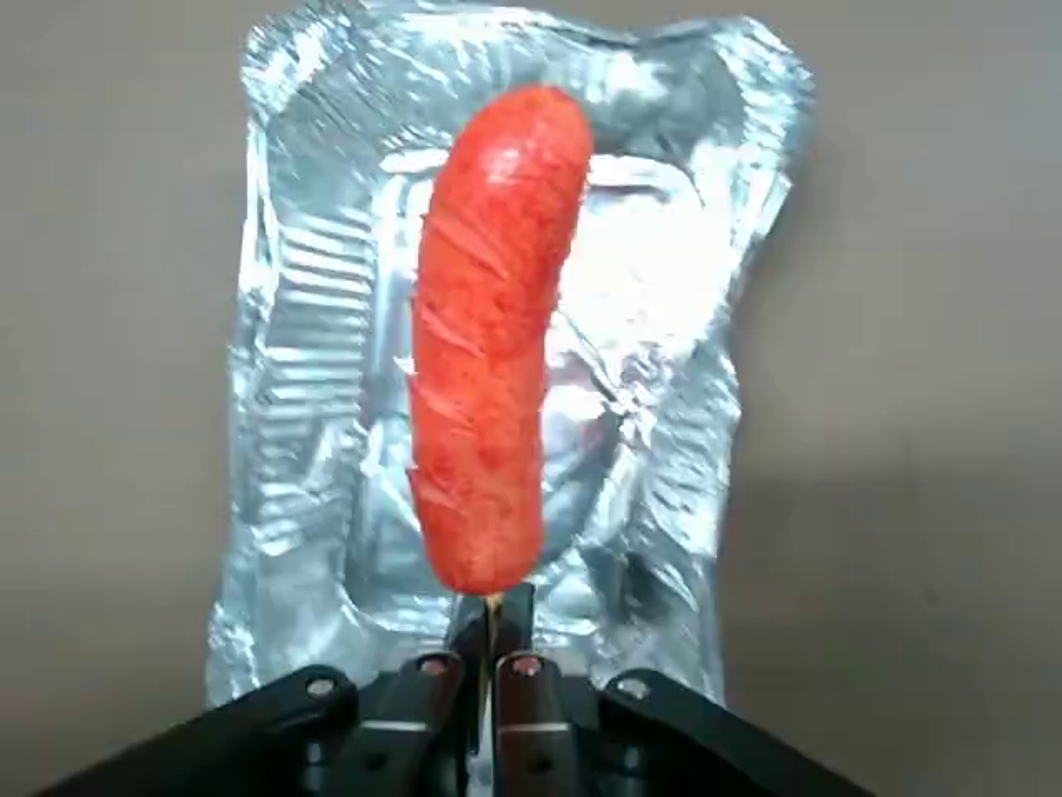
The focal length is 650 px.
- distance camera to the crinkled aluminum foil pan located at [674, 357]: 18.6 centimeters
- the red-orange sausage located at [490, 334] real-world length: 8.2 centimeters
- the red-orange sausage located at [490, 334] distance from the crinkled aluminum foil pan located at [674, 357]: 9.7 centimeters
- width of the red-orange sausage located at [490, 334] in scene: 2.1 centimeters
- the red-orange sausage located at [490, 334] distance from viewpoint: 10.2 centimeters
